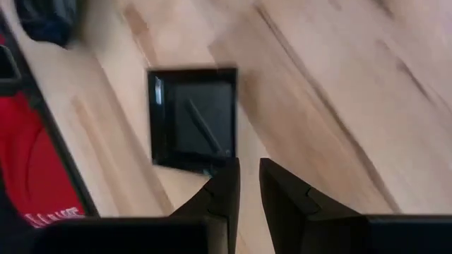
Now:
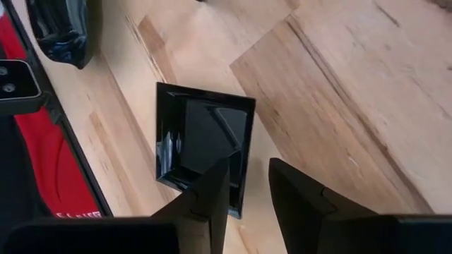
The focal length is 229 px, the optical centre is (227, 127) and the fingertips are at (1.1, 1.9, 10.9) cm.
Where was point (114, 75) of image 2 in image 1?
[97, 57]
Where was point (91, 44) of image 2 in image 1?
[76, 23]
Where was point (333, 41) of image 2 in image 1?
[292, 23]
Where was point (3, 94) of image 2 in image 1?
out of view
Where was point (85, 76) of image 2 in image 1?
[67, 59]
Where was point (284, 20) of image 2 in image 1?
[254, 4]
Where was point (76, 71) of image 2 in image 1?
[57, 53]
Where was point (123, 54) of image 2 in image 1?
[105, 37]
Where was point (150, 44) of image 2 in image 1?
[134, 27]
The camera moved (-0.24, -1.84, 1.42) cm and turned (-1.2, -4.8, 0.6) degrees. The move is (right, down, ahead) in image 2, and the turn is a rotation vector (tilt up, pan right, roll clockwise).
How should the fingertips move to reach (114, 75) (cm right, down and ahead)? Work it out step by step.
Match in image 1: (97, 57)
Lens distortion: small
With the camera's turn undone = (97, 57) rotated by (1.2, 4.8, -0.6) degrees = (120, 56)
Parallax in y = 56 - 75 = -19 px
Pixels from centre = 56 - 127 = -71 px
Depth = (focal length * move down - pixels from centre * move ahead) / parallax = (229 * (-1.84) - (-71) * 1.42) / (-19) = (-421.36 - (-100.82)) / (-19) = -320.54 / (-19) = 16.9 cm
Right of the camera = (x - centre x) * depth / focal length = (114 - 227) * 16.9 / 229 = -8.3 cm
Down from the camera = (y - centre y) * depth / focal length = (75 - 127) * 16.9 / 229 = -3.8 cm
Offset = (right, down, depth) - fingertips = (-8.3, -3.8, 16.9) - (1.1, 1.9, 10.9) = (-9.4, -5.7, 6.0) cm
Between the fingers? no
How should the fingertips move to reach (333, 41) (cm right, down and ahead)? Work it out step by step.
Match in image 1: (292, 23)
Lens distortion: small
With the camera's turn undone = (292, 23) rotated by (1.2, 4.8, -0.6) degrees = (313, 13)
Parallax in y = 13 - 41 = -28 px
Pixels from centre = 13 - 127 = -114 px
Depth = (focal length * move down - pixels from centre * move ahead) / parallax = (229 * (-1.84) - (-114) * 1.42) / (-28) = (-421.36 - (-161.88)) / (-28) = -259.48 / (-28) = 9.3 cm
Right of the camera = (x - centre x) * depth / focal length = (333 - 227) * 9.3 / 229 = 4.3 cm
Down from the camera = (y - centre y) * depth / focal length = (41 - 127) * 9.3 / 229 = -3.5 cm
Offset = (right, down, depth) - fingertips = (4.3, -3.5, 9.3) - (1.1, 1.9, 10.9) = (3.2, -5.4, -1.6) cm
Between the fingers? no
